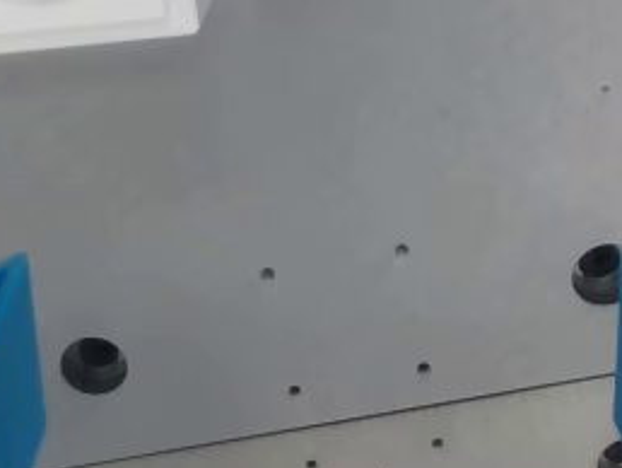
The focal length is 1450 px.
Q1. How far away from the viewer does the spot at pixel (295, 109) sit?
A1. 368mm

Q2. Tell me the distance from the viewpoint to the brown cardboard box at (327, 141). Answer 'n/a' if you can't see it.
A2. n/a

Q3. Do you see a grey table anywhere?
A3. yes

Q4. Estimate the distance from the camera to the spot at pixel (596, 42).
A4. 362mm

